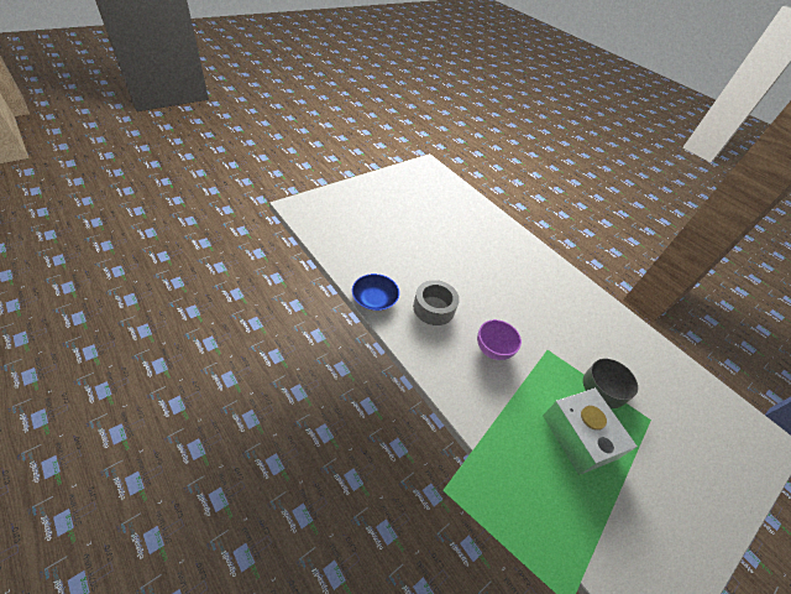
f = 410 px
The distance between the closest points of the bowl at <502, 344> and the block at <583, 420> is 13 centimeters.
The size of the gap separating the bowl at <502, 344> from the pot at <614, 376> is 16 centimeters.
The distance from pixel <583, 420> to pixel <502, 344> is 25 centimeters.
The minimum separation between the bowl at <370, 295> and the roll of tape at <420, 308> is 4 centimeters.
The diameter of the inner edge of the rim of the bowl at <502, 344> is 9 centimeters.
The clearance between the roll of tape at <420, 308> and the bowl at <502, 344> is 7 centimeters.
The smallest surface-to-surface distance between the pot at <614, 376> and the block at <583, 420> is 3 centimeters.
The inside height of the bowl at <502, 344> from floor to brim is 5 centimeters.
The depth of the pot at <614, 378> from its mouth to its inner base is 4 centimeters.
